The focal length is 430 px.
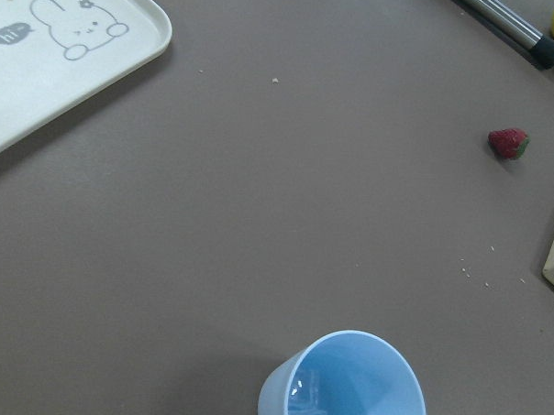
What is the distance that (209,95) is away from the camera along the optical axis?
35.4 centimetres

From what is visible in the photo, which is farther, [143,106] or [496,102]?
[496,102]

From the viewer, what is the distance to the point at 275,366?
0.284 meters

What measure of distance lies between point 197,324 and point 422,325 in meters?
0.174

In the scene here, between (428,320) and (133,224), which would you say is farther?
(428,320)

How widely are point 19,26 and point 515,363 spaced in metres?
0.472

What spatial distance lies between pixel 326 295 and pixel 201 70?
0.212 meters

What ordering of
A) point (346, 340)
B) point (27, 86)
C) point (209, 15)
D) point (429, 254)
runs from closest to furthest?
point (346, 340), point (27, 86), point (429, 254), point (209, 15)

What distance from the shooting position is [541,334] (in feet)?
1.202

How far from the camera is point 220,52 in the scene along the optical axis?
37.6cm

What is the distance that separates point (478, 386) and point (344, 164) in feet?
0.673

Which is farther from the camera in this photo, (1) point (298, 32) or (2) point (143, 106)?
(1) point (298, 32)

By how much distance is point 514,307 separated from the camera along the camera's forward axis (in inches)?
14.52

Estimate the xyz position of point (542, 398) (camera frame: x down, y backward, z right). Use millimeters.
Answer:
(155, -342, 215)

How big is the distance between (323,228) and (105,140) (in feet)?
0.575

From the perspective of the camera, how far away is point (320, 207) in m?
0.345

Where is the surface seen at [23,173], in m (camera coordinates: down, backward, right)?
(-0.022, -0.281, -0.167)

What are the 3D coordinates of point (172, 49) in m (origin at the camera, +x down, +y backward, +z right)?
(-0.133, -0.361, -0.088)

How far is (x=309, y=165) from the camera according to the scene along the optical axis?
1.177 feet

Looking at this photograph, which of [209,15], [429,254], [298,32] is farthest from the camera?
[298,32]

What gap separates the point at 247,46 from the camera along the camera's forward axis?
0.389m

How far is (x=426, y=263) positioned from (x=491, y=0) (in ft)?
1.225

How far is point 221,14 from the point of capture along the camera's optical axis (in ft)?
1.295
